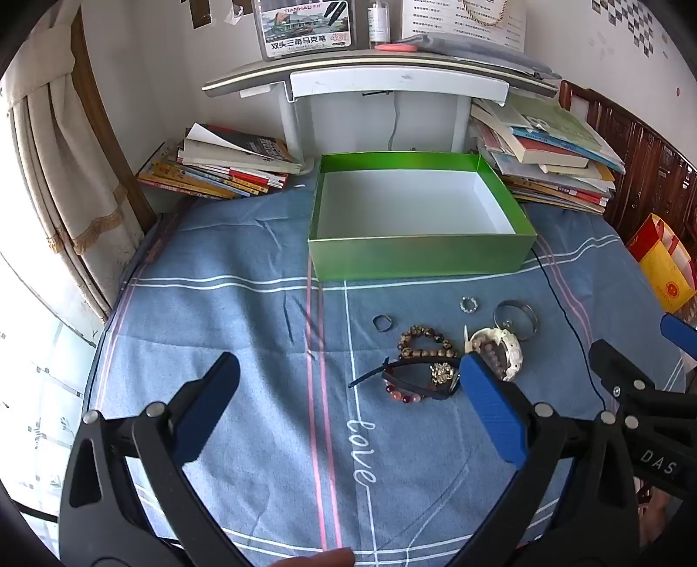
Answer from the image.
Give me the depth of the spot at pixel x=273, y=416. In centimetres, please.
23.0 cm
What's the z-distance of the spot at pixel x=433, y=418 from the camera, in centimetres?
22.1 cm
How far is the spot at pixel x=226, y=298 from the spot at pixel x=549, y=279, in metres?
0.445 m
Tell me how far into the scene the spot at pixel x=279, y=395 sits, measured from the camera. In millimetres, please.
244 mm
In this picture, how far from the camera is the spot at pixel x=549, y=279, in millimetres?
305 mm
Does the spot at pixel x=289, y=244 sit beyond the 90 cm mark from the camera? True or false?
false
